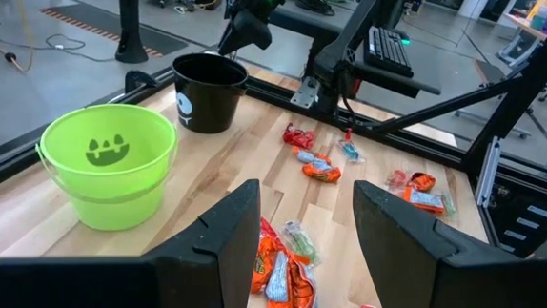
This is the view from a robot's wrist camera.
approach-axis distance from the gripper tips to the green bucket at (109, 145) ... 32.3 cm.
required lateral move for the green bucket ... Left.
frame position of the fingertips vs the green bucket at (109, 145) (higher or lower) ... Lower.
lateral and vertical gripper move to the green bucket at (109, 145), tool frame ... Left: 26.2 cm and down: 10.7 cm.
